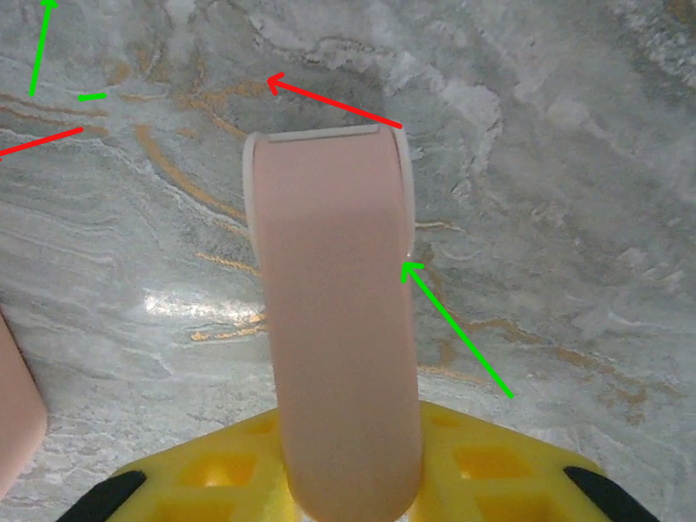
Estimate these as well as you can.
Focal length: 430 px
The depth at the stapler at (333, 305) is 6.5cm.
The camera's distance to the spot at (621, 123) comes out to 8.6cm.
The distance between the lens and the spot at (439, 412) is 8.4cm.
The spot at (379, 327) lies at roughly 6.5cm from the camera.
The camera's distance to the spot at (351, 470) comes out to 6.8cm.
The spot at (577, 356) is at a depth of 10.5cm.
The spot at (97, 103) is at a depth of 8.8cm.
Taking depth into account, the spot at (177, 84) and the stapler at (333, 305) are 5.8cm apart.
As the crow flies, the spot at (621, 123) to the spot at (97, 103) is 10.8cm.
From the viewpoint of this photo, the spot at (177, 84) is 8.6cm away.
